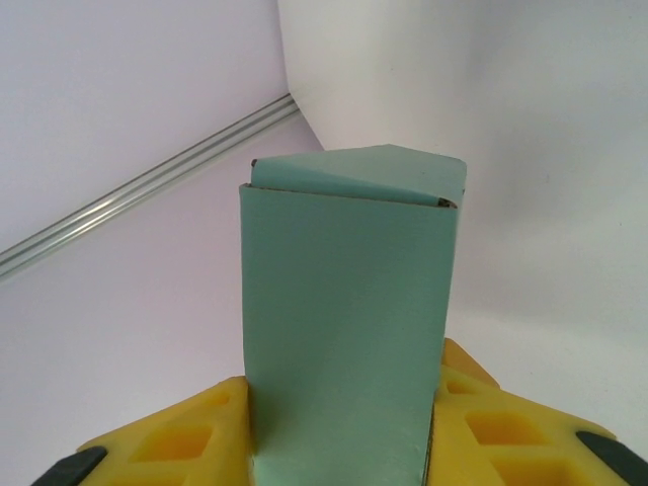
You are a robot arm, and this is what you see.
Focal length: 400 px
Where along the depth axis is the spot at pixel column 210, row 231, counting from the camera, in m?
0.719 m, roughly.
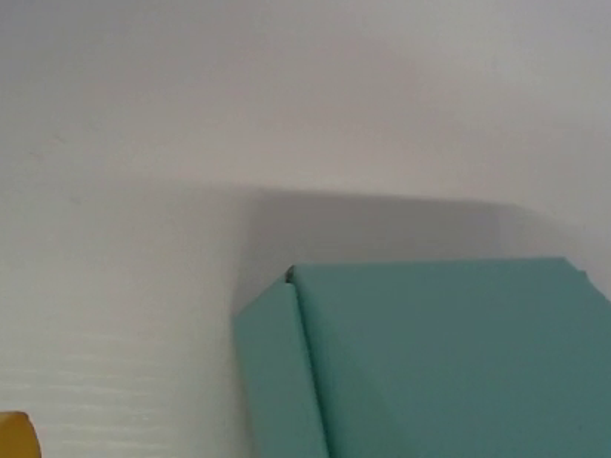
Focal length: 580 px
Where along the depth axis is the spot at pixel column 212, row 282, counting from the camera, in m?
0.202 m, roughly.
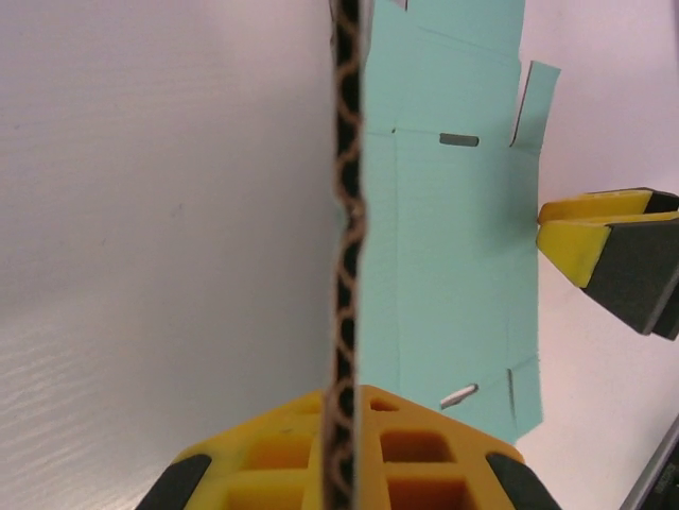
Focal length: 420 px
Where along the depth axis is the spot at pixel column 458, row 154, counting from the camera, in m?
0.241 m, roughly.
